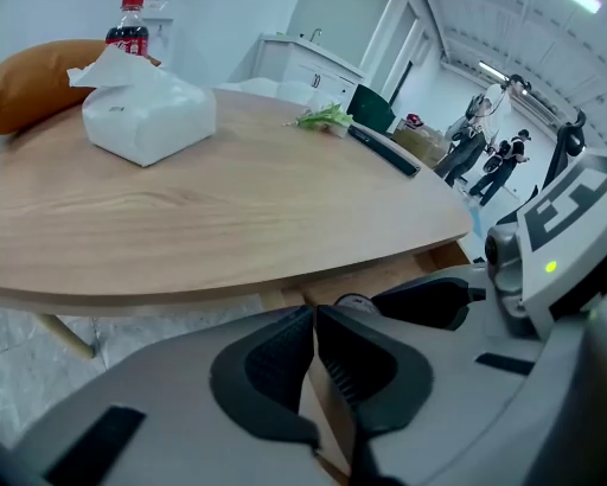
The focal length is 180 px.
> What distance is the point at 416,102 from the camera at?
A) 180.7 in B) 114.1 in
B
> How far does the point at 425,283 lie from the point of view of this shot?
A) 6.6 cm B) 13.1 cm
B
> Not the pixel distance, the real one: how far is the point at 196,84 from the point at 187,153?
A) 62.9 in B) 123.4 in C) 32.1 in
A
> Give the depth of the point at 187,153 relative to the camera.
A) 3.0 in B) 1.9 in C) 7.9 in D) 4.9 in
D
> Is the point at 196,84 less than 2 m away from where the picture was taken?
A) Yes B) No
A
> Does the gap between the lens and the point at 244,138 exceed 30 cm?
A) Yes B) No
B
